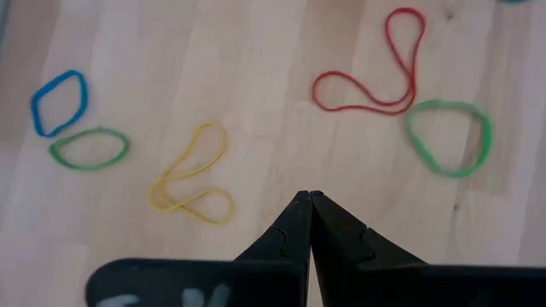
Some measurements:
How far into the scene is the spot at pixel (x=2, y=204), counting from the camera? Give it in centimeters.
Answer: The spot at pixel (x=2, y=204) appears at a camera distance of 26 centimeters.
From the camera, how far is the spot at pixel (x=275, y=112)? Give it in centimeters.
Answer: Along the camera's viewing axis, the spot at pixel (x=275, y=112) is 22 centimeters out.
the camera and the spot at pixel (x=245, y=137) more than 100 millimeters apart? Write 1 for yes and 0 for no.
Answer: 1
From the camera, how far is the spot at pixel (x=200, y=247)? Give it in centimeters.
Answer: The camera sees the spot at pixel (x=200, y=247) at a depth of 22 centimeters.
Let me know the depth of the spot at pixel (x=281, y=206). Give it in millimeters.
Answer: The estimated depth of the spot at pixel (x=281, y=206) from the camera is 217 millimeters.
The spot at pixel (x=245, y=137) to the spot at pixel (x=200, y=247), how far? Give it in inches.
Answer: The estimated distance from the spot at pixel (x=200, y=247) to the spot at pixel (x=245, y=137) is 4 inches.
